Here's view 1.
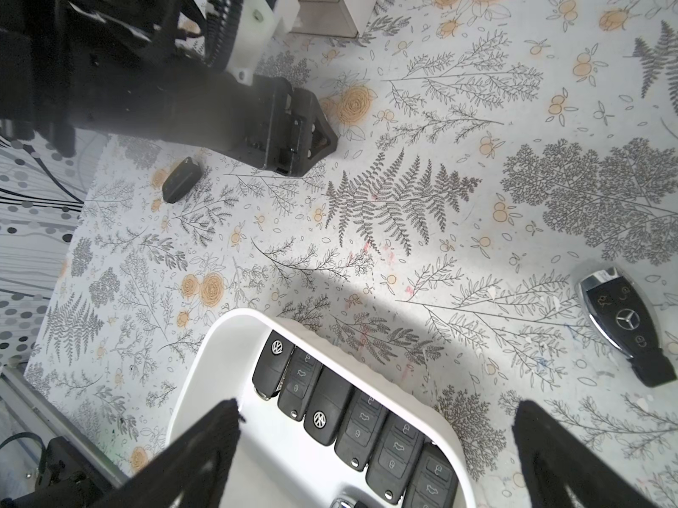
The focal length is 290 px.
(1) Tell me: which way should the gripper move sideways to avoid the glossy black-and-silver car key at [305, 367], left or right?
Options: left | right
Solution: right
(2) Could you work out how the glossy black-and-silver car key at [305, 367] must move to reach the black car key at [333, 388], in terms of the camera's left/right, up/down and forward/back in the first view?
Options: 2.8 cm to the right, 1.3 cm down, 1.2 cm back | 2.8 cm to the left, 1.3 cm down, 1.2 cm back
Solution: 2.8 cm to the right, 1.3 cm down, 1.2 cm back
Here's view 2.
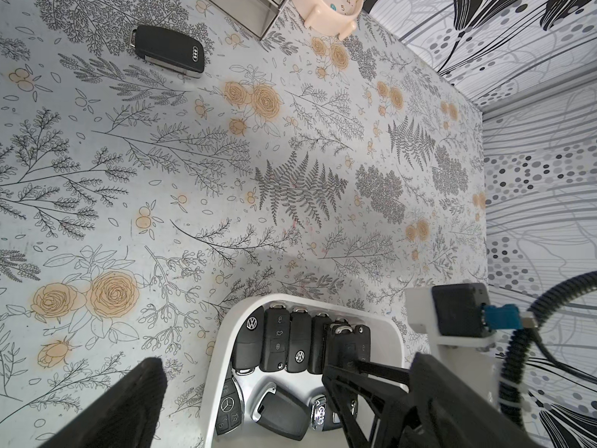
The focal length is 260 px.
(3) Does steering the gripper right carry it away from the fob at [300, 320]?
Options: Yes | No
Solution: No
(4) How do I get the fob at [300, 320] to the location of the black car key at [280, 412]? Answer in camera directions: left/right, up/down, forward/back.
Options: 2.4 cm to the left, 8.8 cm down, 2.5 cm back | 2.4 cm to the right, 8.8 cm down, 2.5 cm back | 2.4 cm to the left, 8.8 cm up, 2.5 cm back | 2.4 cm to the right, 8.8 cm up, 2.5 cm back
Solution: 2.4 cm to the left, 8.8 cm down, 2.5 cm back
